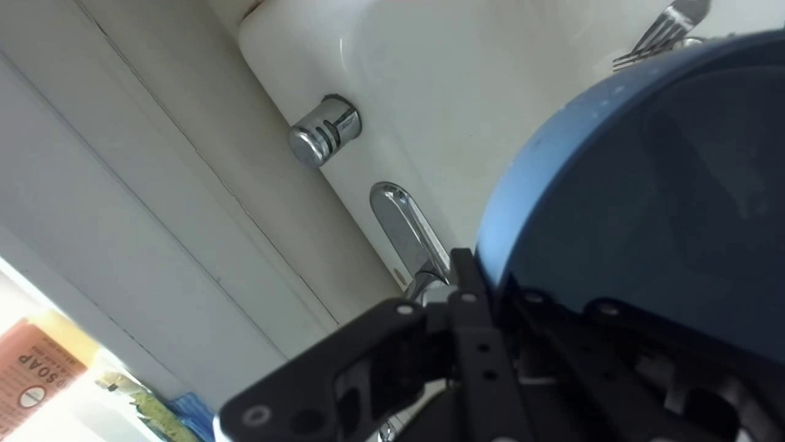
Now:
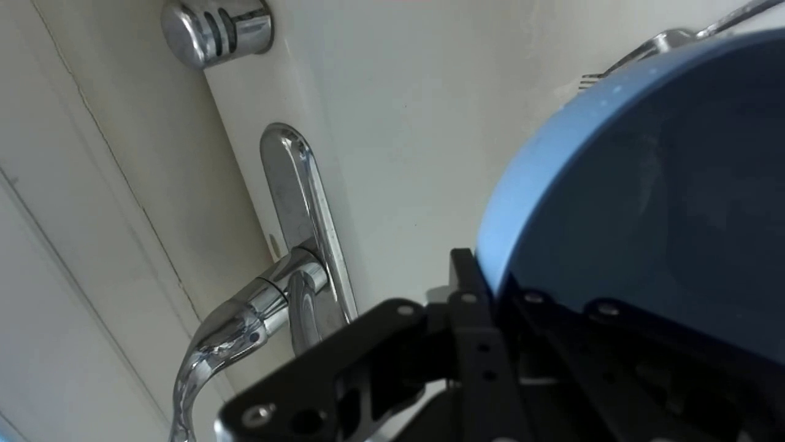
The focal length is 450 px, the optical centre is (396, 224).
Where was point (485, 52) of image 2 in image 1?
[523, 70]
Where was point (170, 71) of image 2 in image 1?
[292, 170]
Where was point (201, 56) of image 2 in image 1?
[320, 157]
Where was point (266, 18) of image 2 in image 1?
[354, 113]
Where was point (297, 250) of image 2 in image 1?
[419, 274]
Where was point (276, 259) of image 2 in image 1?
[404, 287]
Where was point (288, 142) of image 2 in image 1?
[390, 194]
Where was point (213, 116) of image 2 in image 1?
[328, 191]
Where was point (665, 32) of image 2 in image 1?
[674, 3]
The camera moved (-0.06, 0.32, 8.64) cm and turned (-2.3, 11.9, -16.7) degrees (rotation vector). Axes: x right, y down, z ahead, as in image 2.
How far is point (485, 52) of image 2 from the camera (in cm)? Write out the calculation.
Match in image 1: (523, 70)
Lens distortion: small
Corrected for the turn = (523, 70) rotated by (2.3, -11.9, 16.7) degrees = (468, 86)
Parallax in y = 86 - 52 = 34 px
Pixels from centre = 86 - 224 = -138 px
Depth = (focal length * move down - pixels from centre * move ahead) / parallax = (450 * 0.32 - (-138) * 8.64) / 34 = (144 - (-1192.32)) / 34 = 1336.32 / 34 = 39.3 cm
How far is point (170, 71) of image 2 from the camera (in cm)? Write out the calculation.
Match in image 1: (292, 170)
Lens distortion: small
Corrected for the turn = (292, 170) rotated by (2.3, -11.9, 16.7) degrees = (212, 103)
Parallax in x = 212 - 170 = 42 px
Pixels from centre = 212 - 396 = -184 px
Depth = (focal length * move right - pixels from centre * move ahead) / parallax = (450 * (-0.06) - (-184) * 8.64) / 42 = (-27 - (-1589.76)) / 42 = 1562.76 / 42 = 37.2 cm
